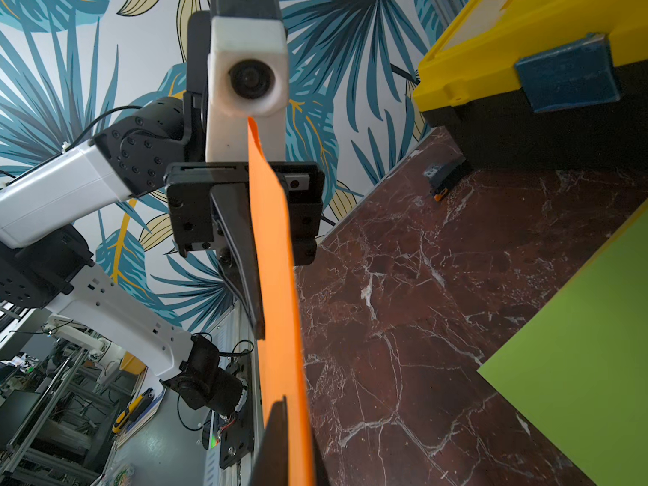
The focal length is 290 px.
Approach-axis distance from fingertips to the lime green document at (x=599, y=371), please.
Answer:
About 10.4 cm, forward only.
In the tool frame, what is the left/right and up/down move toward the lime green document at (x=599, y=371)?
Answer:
The alignment correction needed for the lime green document at (x=599, y=371) in the gripper's own frame is 24.7 cm to the right and 9.4 cm down.
